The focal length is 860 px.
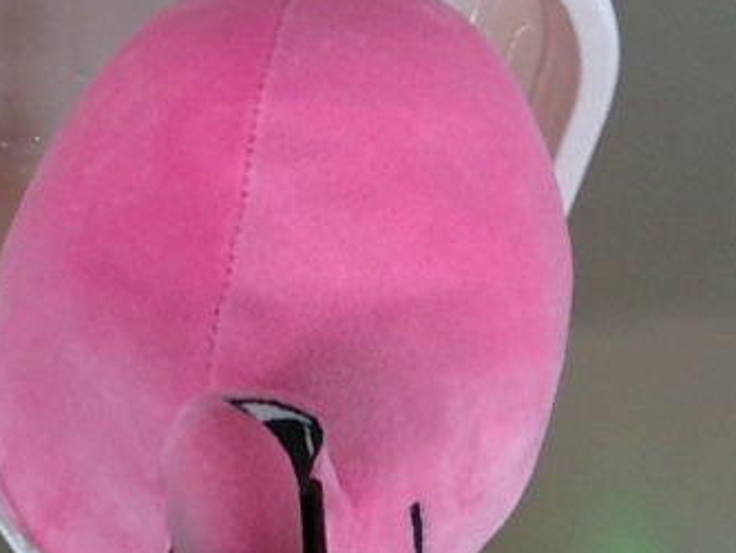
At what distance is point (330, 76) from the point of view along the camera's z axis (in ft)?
0.60

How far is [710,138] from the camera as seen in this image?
450 millimetres

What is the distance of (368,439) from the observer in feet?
0.52

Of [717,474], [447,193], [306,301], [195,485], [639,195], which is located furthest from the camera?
[717,474]

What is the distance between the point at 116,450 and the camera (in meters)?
0.16

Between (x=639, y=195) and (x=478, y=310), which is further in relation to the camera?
(x=639, y=195)

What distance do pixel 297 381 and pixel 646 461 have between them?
480 millimetres

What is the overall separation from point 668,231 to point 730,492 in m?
0.22

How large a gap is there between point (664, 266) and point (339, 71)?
35.9 centimetres

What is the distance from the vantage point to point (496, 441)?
183 millimetres

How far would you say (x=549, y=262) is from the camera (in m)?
0.20

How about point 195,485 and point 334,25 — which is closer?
point 195,485

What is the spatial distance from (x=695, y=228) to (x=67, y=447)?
1.303 ft

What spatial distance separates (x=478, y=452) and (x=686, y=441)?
43.8 centimetres

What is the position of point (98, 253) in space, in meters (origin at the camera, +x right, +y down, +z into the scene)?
(-0.056, -0.005, 0.176)

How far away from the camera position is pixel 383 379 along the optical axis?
16.4cm

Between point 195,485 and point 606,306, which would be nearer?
point 195,485

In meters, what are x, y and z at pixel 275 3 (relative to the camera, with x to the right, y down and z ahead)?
(-0.021, -0.063, 0.192)

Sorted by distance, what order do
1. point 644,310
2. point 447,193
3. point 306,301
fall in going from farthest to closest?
point 644,310
point 447,193
point 306,301

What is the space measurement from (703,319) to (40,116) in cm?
39.7

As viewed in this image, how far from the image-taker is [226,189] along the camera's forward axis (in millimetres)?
172

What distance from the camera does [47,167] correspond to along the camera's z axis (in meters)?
0.20

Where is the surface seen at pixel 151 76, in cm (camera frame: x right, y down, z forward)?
(-4.9, -4.5, 18.7)
